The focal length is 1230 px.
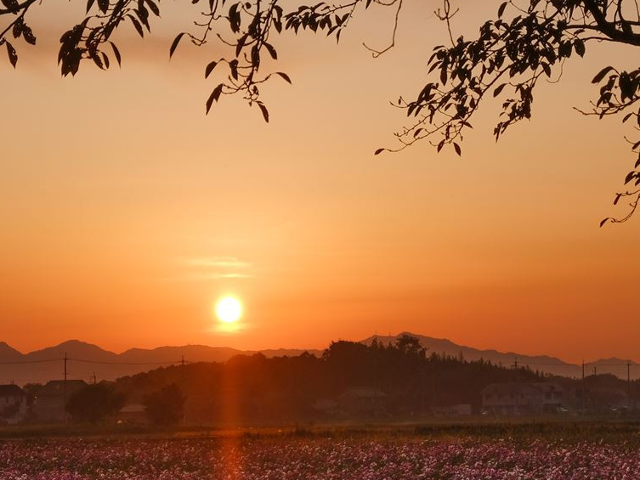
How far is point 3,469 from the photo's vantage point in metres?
39.1

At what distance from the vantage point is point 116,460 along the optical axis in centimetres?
4034

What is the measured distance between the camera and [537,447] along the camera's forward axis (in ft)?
125

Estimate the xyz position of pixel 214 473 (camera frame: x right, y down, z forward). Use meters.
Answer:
(-2.85, 6.39, 34.47)

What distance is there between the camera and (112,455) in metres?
42.2

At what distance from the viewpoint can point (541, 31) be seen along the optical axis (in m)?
8.92

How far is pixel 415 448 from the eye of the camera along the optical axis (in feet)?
124

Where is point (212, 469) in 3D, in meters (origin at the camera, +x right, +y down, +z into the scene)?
(-3.02, 6.55, 35.94)

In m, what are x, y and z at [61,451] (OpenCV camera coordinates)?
(-9.10, 7.47, 44.99)

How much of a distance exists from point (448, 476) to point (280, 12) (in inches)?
925

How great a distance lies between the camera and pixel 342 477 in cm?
3047

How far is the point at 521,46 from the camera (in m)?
9.02

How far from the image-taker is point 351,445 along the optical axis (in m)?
41.6
